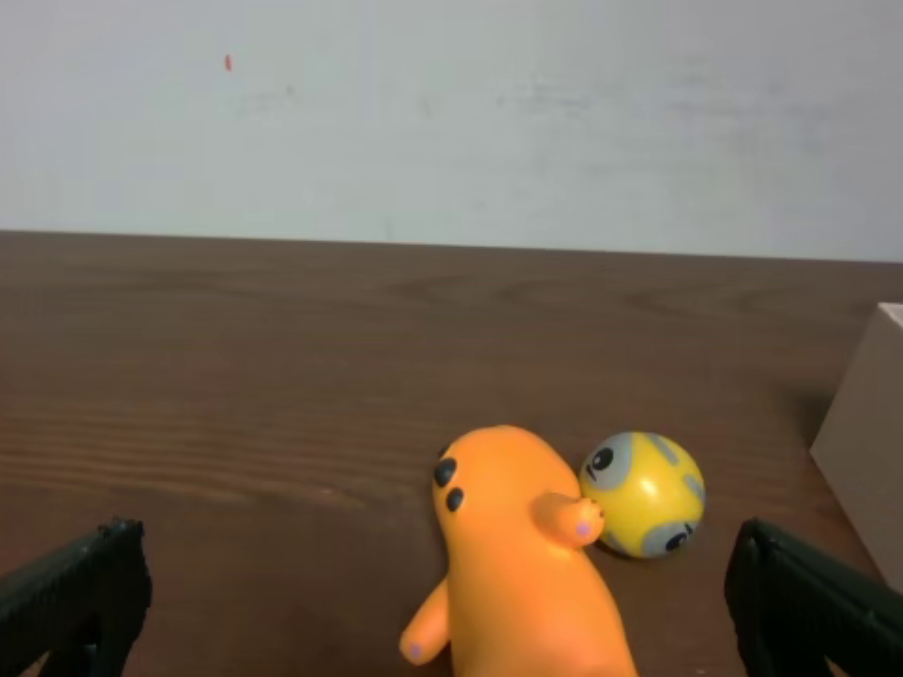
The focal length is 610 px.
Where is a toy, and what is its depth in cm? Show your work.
Location: (640, 476)
Opposite edges: (621, 434), (669, 550)
Size in the image = √((669 − 621)² + (550 − 434)²) = 126 px
True size ≈ 5.7 cm
Distance = focal length × true size / size in the image = 610 × 5.7 / 126 = 27.6 cm
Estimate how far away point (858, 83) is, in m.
0.52
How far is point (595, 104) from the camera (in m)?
0.54
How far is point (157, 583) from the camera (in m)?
0.28
